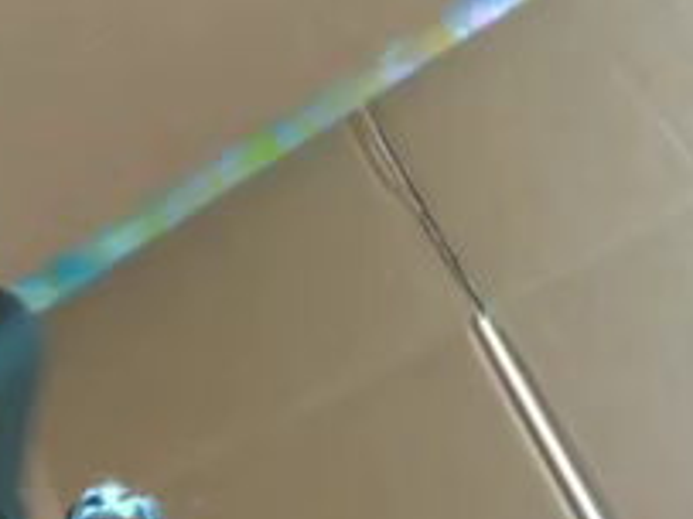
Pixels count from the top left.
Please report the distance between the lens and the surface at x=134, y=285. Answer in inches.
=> 42.6 inches.
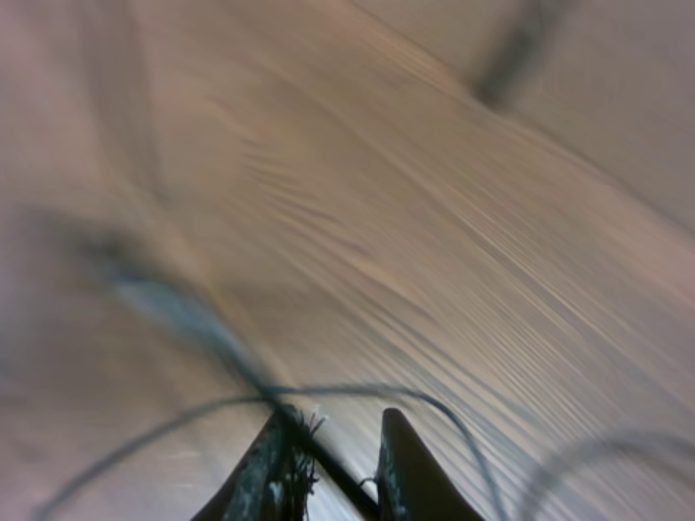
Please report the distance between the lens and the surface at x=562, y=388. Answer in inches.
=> 13.8 inches.
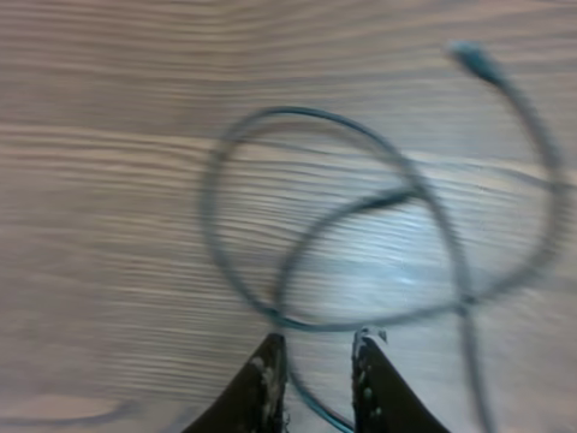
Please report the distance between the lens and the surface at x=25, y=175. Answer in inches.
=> 10.4 inches.
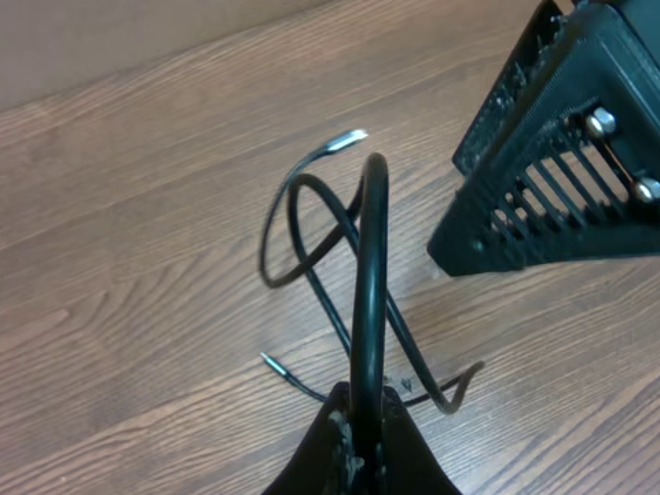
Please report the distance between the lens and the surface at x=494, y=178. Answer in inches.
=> 4.8 inches.
